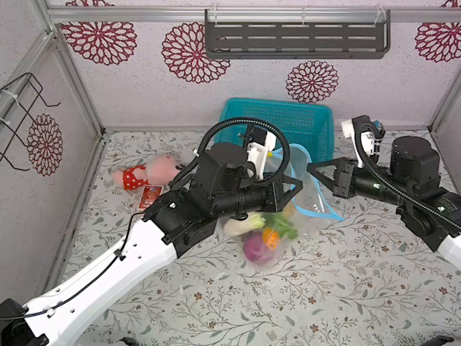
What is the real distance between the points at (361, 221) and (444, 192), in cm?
46.8
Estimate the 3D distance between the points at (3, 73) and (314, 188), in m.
0.738
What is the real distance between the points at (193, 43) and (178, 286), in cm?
67.3
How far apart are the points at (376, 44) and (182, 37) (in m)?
0.541
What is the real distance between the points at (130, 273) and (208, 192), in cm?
14.6
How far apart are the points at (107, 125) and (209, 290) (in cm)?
73.4
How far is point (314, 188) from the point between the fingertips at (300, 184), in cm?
3.9
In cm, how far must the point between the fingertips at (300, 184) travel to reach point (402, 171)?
18.6
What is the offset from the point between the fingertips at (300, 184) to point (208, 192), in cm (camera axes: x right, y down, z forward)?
-15.3, 0.2, -16.2
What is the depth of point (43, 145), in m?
0.962
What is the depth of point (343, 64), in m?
1.099
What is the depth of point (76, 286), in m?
0.428
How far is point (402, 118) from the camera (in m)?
1.265
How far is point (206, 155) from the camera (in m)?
0.500
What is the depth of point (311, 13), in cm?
93.6
